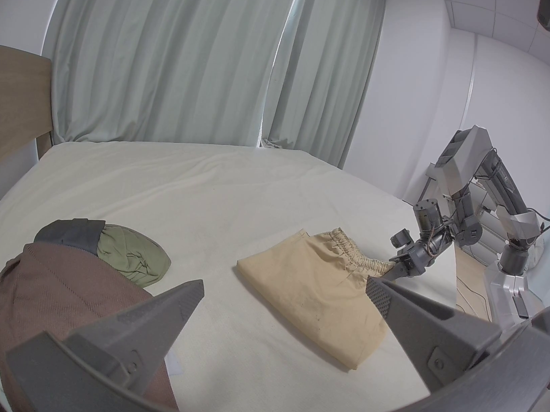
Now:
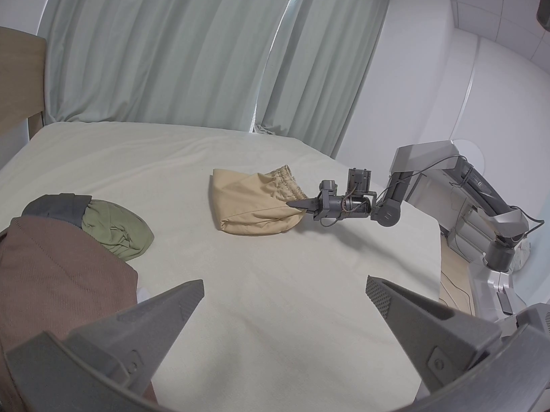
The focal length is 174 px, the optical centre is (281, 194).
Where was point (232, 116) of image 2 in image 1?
[239, 132]
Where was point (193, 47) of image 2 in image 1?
[198, 66]
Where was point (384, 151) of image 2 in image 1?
[391, 158]
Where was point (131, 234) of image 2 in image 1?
[148, 260]
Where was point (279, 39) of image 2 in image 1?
[281, 54]
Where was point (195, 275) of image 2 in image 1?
[214, 300]
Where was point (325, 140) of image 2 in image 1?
[331, 151]
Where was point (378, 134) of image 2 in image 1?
[384, 142]
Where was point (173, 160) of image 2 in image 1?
[184, 180]
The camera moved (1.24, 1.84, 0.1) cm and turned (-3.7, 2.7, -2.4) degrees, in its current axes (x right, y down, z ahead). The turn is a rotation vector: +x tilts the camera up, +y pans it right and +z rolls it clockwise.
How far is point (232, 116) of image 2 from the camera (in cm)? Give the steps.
In image 1: (239, 132)
Lens distortion: too large to triangulate
Depth ≈ 123.0 cm
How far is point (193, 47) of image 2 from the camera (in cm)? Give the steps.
In image 1: (198, 66)
Lens distortion: too large to triangulate
Depth ≈ 78.4 cm
